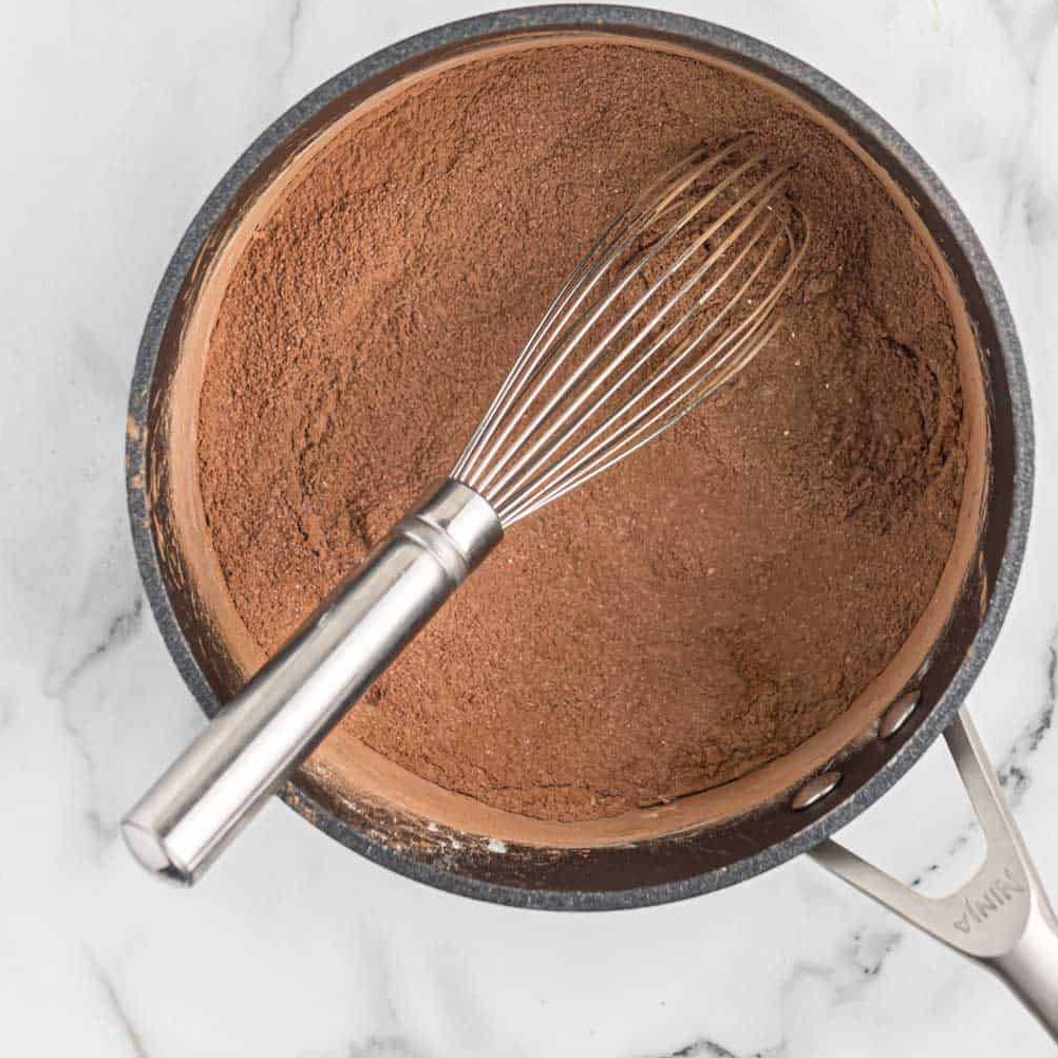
**Question:** For this image, determine the depth of the pan rim.
**Answer:** About 397 millimeters

**Question:** How far off is the whisk wire loop from whoever took this picture?
**Answer:** About 430 millimeters

**Question:** How far is it from the pan rim at (725, 50) over to the whisk at (509, 471)?
**Answer:** About 105 millimeters

**Question:** How much distance separates the camera from the whisk?
**Answer:** About 429 millimeters

**Question:** Point (559, 187) is how far from the camera?
**Answer:** About 442 millimeters

**Question:** What's the straight distance from the whisk wire loop at (642, 331) over to point (559, 187)?
**Answer:** About 39 millimeters

**Question:** What depth does the camera see point (813, 336) at?
**Answer:** About 446 millimeters

